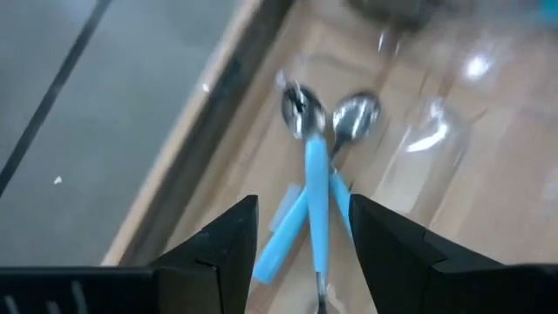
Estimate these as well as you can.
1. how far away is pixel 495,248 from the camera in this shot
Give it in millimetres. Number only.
176
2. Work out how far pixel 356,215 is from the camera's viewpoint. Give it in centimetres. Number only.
9.8
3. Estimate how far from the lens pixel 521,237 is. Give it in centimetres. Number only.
17.4
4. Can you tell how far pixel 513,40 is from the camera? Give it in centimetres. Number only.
19.0
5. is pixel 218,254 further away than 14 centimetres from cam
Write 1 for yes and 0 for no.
0
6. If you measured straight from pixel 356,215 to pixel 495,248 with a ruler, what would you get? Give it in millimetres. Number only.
139
